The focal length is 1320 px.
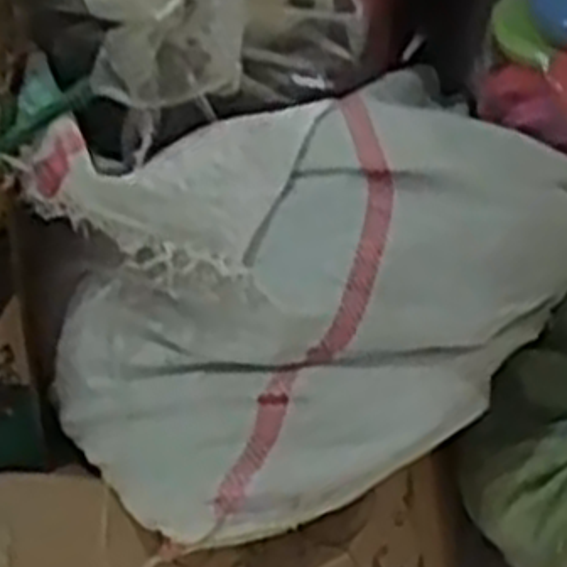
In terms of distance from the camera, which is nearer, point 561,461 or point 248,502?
point 248,502

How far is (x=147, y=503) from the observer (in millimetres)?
886

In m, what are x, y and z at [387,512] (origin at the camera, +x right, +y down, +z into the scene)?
(0.074, 0.164, 0.937)

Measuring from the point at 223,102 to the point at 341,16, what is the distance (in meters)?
0.115

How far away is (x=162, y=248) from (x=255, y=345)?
9.1 cm

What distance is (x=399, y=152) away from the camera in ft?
2.880

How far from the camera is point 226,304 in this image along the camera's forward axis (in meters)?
0.852

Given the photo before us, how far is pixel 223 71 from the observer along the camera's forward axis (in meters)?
0.836

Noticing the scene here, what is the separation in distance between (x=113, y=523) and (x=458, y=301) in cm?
27.8

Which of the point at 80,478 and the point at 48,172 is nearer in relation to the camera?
the point at 48,172

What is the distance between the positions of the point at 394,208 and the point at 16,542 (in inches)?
13.55

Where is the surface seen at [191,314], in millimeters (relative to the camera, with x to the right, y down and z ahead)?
(-60, 21, 871)

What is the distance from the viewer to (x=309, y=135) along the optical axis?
85.4 cm

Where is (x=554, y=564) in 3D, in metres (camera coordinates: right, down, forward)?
(0.212, 0.221, 1.016)

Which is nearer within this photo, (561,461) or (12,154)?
(12,154)

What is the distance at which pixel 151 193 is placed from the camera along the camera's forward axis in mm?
816

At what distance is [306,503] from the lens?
88.1 cm

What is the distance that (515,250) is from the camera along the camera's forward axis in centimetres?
89.2

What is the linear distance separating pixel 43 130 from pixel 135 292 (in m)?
0.118

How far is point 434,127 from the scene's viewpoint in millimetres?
904

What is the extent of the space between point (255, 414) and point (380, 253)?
0.132 metres
